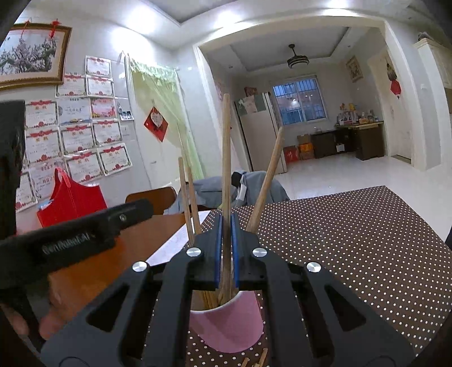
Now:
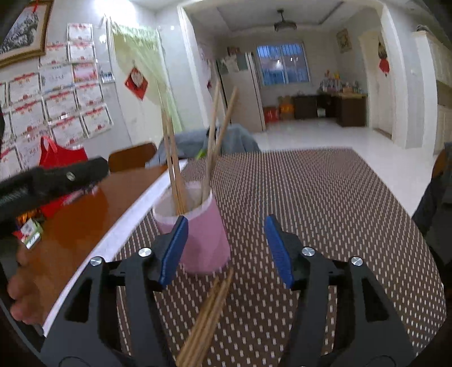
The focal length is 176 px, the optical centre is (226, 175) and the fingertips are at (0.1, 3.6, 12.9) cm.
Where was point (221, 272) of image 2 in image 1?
[251, 352]
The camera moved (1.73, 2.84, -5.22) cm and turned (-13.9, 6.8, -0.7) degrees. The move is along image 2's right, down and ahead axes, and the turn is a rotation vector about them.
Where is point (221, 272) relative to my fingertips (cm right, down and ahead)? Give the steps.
Same point in image 1: (251, 352)
Lens distortion: too large to triangulate
Depth ≈ 22.2 cm
Right of the camera ≈ -0.8 cm
Down from the camera ≈ 13.8 cm
From the fingertips = (right, down, depth) − fingertips = (-0.8, 13.8, 22.2) − (0.1, 3.6, 12.9) = (-0.9, 10.2, 9.3) cm
Between the fingers? no
